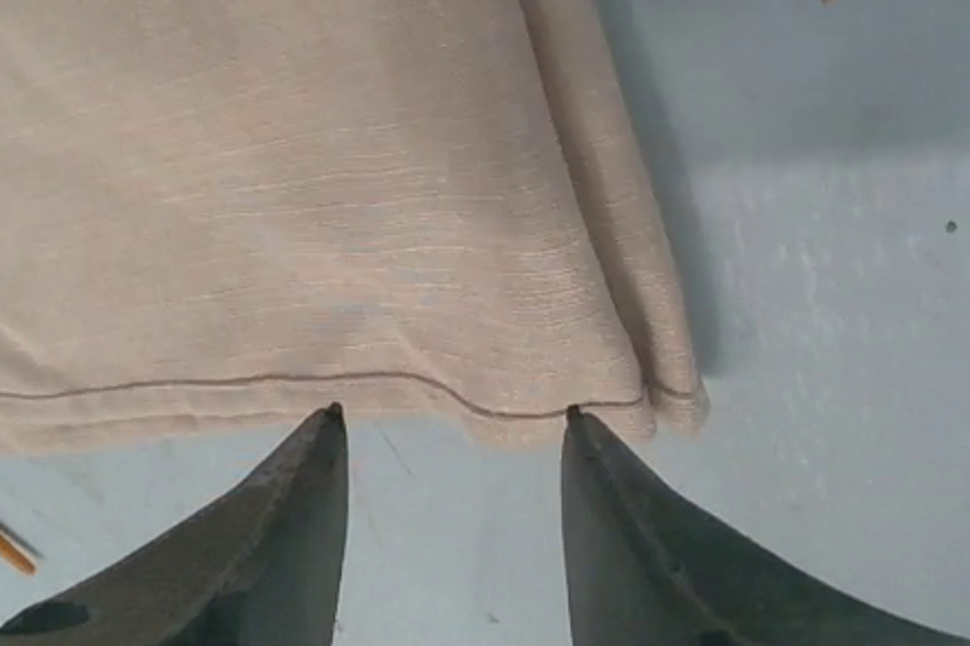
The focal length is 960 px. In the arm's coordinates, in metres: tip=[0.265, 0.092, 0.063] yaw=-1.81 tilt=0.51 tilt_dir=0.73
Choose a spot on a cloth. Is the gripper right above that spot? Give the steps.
Cloth: at (152, 41)
Where the gripper would land: (544, 295)
Error right in the picture ≈ -0.089 m
Error up in the picture ≈ 0.034 m
Picture right, in the arm's axes = (cos(yaw), sin(yaw)) = (cos(-1.81), sin(-1.81)) = (-0.237, -0.972)
Picture up, in the arm's axes = (-sin(yaw), cos(yaw)) = (0.972, -0.237)
Move = error right × picture right + error up × picture up = -0.089 × (-0.237, -0.972) + 0.034 × (0.972, -0.237) = (0.054, 0.078) m
Goal = tip + move = (0.265, 0.092) + (0.054, 0.078) = (0.319, 0.170) m
Length of the move = √(0.054² + 0.078²) = 0.095 m
Lined up (within 0.02 m)? 0.095 ≥ 0.02, so no
